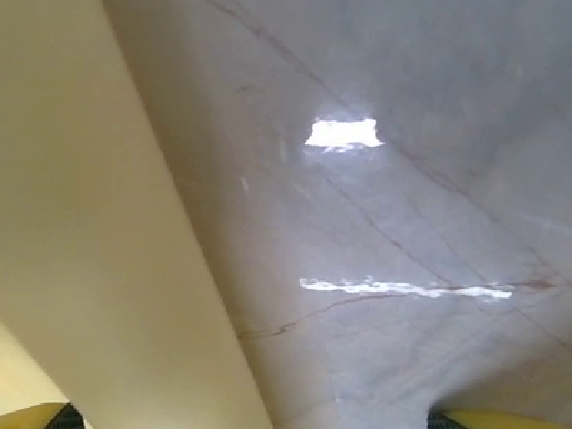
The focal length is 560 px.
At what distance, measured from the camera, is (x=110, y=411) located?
0.312 ft

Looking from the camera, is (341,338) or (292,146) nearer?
(292,146)

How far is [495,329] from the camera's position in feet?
0.240

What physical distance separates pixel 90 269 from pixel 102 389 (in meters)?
0.029

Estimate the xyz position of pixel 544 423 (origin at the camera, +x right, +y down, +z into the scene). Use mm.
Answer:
(36, 29, 80)

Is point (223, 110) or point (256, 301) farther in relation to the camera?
point (256, 301)

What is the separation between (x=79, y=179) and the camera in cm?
6.3

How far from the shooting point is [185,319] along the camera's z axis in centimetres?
8.0

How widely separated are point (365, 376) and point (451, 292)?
0.024 meters

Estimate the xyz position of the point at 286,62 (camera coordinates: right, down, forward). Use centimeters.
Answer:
(0.0, -1.5, 5.5)

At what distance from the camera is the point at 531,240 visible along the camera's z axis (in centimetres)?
6.2

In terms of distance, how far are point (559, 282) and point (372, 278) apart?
2.1 centimetres

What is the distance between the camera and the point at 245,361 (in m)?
0.092

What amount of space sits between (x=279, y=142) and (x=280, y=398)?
5.4 cm

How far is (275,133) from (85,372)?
5.5cm

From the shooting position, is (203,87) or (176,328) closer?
(203,87)

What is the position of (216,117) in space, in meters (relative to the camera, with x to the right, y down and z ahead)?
(-0.008, -0.011, 0.061)

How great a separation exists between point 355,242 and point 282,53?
0.083 ft

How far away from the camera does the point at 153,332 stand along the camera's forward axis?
0.079 meters

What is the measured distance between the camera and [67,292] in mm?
76

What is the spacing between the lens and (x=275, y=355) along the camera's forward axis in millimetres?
90
